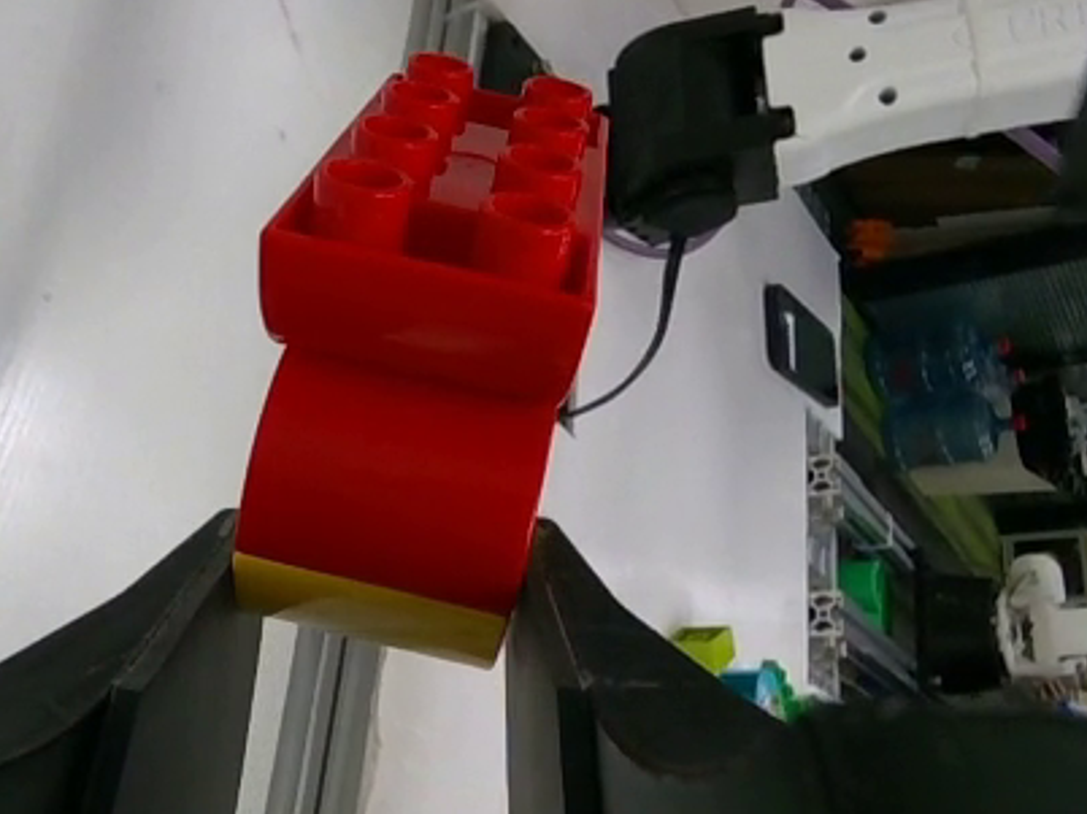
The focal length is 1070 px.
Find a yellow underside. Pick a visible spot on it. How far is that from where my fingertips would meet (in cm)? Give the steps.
Where the fingertips would meet: at (365, 542), depth: about 14.9 cm
Yellow underside: at (358, 609), depth: about 12.2 cm
Forward = object depth - fingertip depth = 12.2 - 14.9 = -2.7 cm
Right of the fingertips: about 0.0 cm
Down from the fingertips: about 0.5 cm
Distance = sqrt(forward^2 + right^2 + down^2) = sqrt((-2.7)^2 + 0.0^2 + 0.5^2) = 2.7 cm
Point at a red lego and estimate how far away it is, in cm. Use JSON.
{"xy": [436, 252], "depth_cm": 11.3}
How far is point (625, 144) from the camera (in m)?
0.48
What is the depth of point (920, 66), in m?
0.43
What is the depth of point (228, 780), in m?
0.13
